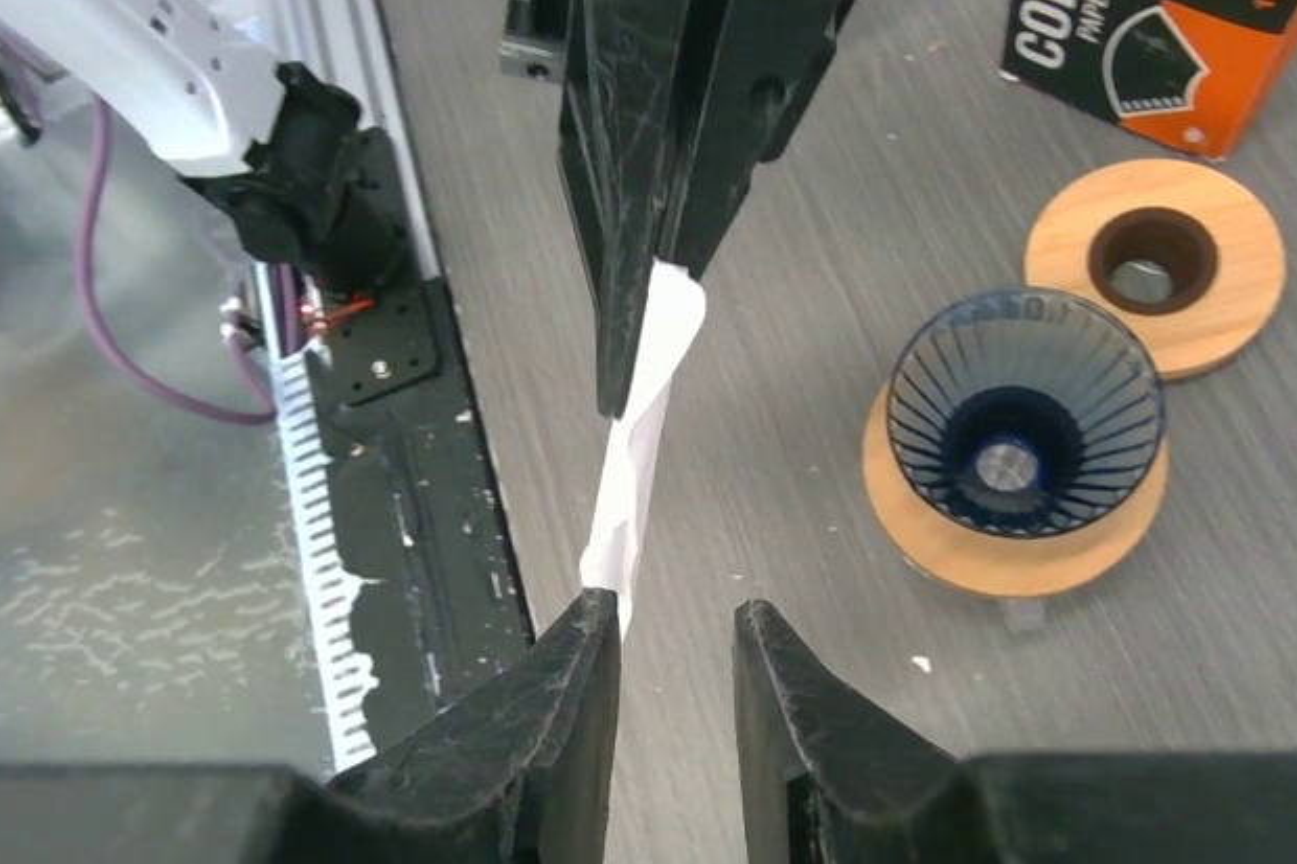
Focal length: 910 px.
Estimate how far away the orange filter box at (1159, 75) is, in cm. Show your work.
Actual size: about 14.1 cm
Endpoints: (1007, 75), (1279, 75)
Size in the image = 1279 - 1007 = 272 px
Distance from the camera = focal length * actual size / size in the image = 910 * 14.1 / 272 = 47.2 cm
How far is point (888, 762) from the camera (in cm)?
7.9
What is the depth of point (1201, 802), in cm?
3.3
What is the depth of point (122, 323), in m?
0.638
